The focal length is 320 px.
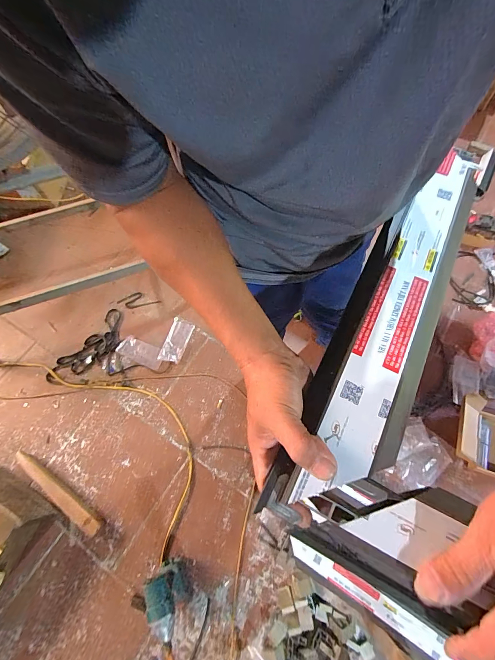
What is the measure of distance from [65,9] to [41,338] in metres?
1.41

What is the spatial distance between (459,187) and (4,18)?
478 mm

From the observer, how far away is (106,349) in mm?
1269

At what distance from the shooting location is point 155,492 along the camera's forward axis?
1.05 m

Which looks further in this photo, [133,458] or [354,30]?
[133,458]

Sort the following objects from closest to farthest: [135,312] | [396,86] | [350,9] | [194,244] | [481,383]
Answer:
[350,9] → [396,86] → [194,244] → [481,383] → [135,312]

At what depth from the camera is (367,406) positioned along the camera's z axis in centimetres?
28.7

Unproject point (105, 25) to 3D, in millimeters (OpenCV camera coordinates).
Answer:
(-68, -146, 152)

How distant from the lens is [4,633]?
2.965ft

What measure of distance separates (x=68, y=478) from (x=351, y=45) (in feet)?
4.26

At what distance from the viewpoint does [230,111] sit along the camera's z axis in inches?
8.01

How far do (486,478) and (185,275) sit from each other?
1213 millimetres

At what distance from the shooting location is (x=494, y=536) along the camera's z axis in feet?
0.69

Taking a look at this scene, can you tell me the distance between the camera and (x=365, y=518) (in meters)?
0.25

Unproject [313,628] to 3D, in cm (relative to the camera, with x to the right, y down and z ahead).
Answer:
(18.2, 82.1, 87.0)

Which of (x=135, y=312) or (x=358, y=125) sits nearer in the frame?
(x=358, y=125)

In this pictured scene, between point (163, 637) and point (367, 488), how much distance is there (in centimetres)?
78.5

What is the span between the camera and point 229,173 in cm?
25.2

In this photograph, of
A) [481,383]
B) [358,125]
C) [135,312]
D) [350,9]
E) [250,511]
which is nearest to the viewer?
[350,9]

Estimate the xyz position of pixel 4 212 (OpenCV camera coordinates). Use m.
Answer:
(-1.241, -0.600, 1.612)

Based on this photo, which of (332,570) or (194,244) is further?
(332,570)

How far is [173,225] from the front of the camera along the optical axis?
0.32 meters

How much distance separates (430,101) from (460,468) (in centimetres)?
120.7
